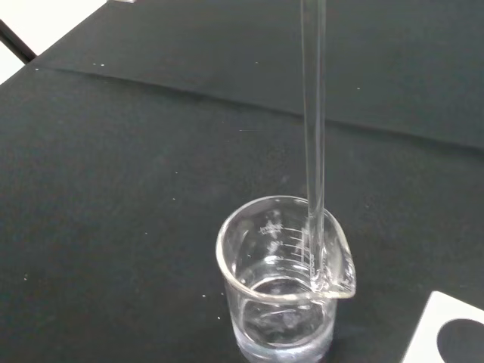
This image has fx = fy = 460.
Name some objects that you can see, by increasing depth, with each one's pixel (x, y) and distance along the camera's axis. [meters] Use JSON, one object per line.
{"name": "clear glass beaker", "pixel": [264, 259], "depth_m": 0.290}
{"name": "clear glass rod", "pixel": [313, 12], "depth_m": 0.590}

